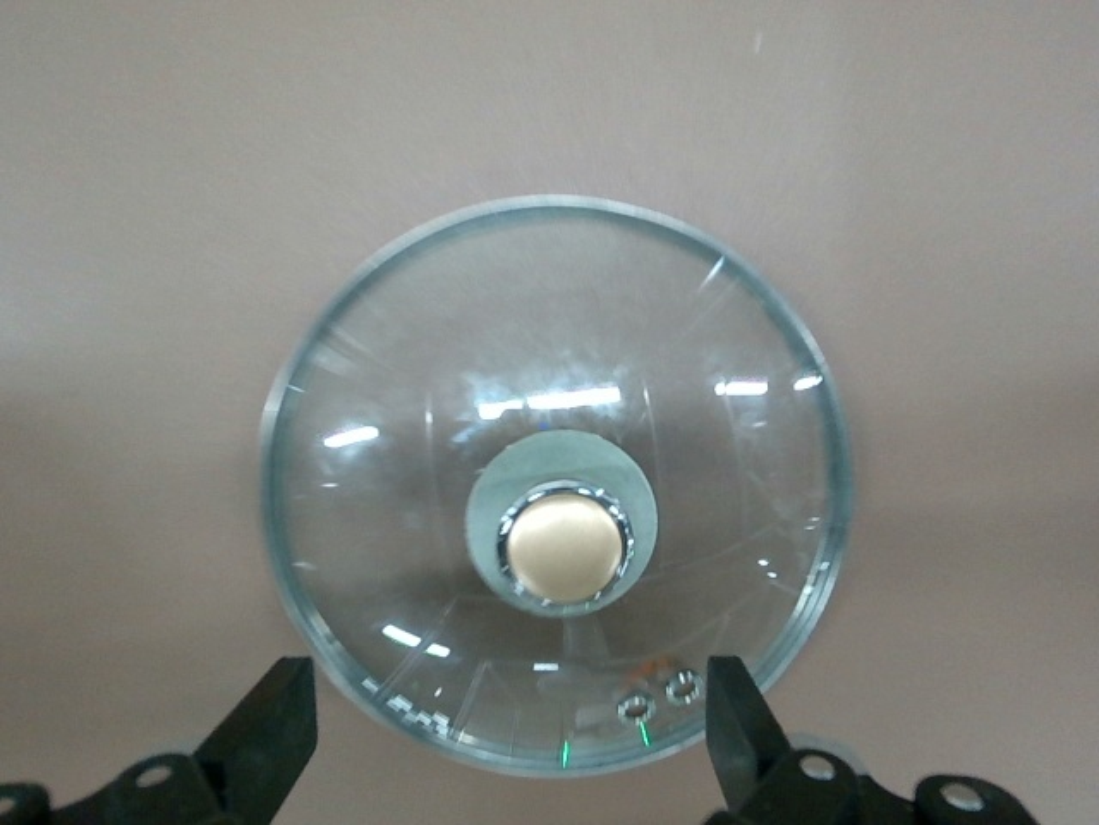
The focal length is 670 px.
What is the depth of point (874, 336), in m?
0.271
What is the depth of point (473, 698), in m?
0.288
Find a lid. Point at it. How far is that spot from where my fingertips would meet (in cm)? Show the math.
Where the fingertips would meet: at (513, 671), depth ≈ 16.4 cm
Lid: at (553, 344), depth ≈ 26.9 cm
Ahead = object depth − fingertip depth = 26.9 − 16.4 = 10.5 cm
Right of the fingertips ≈ 1.0 cm
Down from the fingertips ≈ -9.3 cm
Total distance = √(ahead² + right² + down²) = √(10.5² + 1.0² + (-9.3)²) = 14.1 cm
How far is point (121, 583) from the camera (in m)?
0.278
